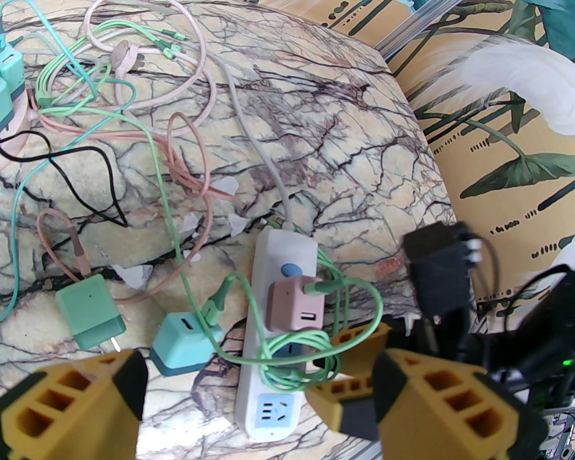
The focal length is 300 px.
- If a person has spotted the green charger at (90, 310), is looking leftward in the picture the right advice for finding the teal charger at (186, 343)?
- No
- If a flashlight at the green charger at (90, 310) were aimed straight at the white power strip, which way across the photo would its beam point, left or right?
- Right
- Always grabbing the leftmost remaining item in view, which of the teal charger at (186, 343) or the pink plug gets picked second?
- The pink plug
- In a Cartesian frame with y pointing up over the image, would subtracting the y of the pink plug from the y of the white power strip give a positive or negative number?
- Negative
